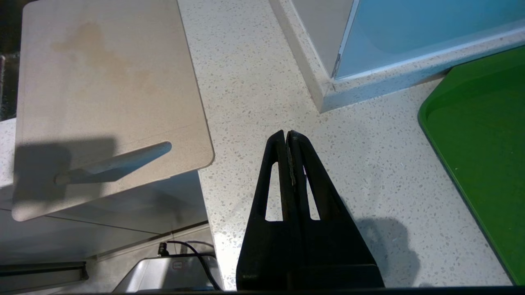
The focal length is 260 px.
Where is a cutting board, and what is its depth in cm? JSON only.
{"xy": [110, 94], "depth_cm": 36.2}
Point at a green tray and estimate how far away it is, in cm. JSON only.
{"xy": [480, 139], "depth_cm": 30.7}
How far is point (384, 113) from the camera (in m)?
0.328
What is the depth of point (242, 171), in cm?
31.5
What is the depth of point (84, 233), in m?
0.656
